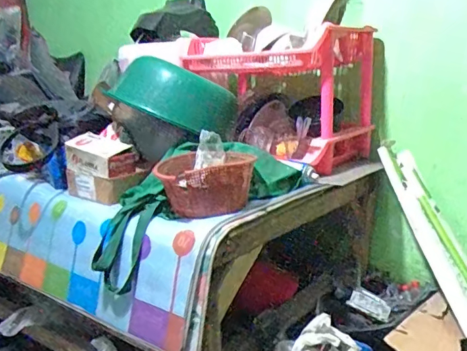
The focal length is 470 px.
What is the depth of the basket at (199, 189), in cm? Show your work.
Edge pixels: (152, 172), (253, 172)
Physical size ≈ 21.3 cm
Size in pixels = 253 - 152 = 101 px
Distance = focal length × physical size / size in pixels = 470 × 21.3 / 101 = 99.1 cm
